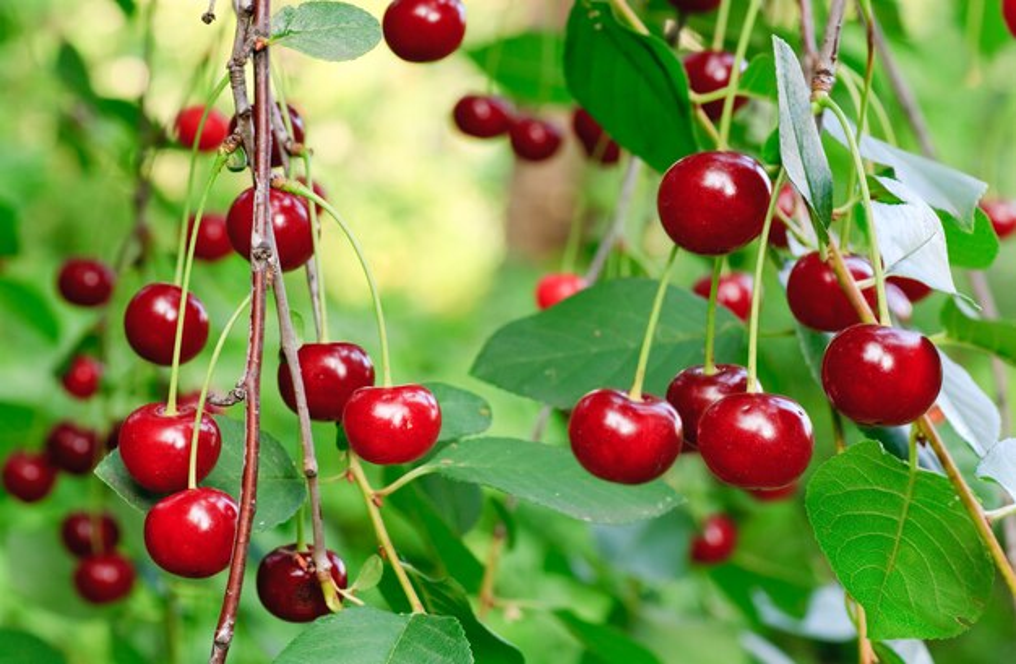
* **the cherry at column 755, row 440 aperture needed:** 1.9 centimeters
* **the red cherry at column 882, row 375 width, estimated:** 1.9 centimeters
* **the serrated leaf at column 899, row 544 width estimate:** 2.5 centimeters
